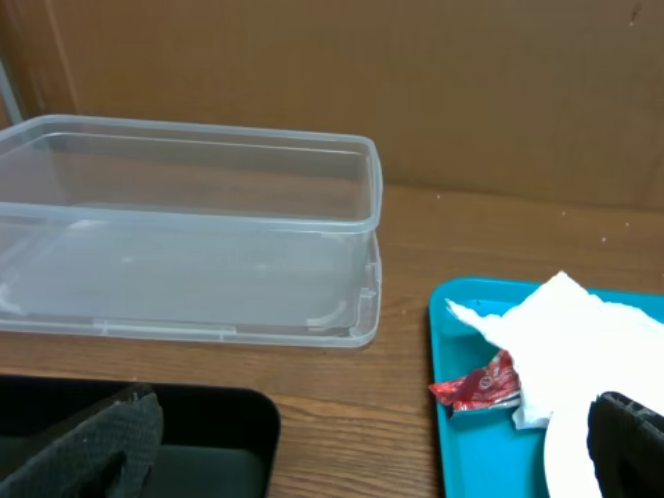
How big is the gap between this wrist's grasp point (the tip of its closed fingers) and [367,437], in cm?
19.6

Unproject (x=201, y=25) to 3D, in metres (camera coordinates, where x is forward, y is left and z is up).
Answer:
(0.571, 0.159, 0.275)

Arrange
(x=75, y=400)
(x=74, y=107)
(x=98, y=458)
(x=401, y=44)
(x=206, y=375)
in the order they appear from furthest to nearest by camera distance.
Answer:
(x=74, y=107)
(x=401, y=44)
(x=206, y=375)
(x=75, y=400)
(x=98, y=458)

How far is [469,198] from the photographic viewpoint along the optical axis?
58.4 centimetres

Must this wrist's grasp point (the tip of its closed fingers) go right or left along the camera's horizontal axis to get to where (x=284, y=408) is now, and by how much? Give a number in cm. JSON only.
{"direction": "left", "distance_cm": 3.9}

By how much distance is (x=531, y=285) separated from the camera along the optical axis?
38.5 centimetres

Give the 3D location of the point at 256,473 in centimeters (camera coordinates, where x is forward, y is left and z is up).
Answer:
(25.1, 4.1, -12.4)

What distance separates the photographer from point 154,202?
50.0 cm

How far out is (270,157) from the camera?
446 millimetres

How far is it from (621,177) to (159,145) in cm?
56.1

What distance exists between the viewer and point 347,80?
0.57 meters

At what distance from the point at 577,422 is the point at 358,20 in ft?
1.56

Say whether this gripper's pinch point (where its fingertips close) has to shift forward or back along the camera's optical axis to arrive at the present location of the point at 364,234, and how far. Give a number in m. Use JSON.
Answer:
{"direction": "forward", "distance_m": 0.195}

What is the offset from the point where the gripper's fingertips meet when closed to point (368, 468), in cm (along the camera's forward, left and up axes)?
(16.0, -1.2, -9.2)

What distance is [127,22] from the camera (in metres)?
0.59

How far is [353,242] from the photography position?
293 millimetres

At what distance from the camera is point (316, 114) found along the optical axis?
59.7cm

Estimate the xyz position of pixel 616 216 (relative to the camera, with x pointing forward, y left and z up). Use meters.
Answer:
(0.553, -0.374, 0.043)

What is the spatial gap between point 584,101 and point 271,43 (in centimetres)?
39.1

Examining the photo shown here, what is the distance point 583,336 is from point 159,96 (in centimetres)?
58.9

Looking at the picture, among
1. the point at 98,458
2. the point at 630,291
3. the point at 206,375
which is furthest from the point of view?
the point at 630,291

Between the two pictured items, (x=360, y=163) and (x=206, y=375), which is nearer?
(x=206, y=375)

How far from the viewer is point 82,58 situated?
0.63m

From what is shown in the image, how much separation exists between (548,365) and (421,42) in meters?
0.40

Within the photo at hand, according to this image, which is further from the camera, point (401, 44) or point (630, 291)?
point (401, 44)

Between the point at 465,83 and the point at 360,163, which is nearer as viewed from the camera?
the point at 360,163

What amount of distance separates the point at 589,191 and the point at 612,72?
15.4 centimetres
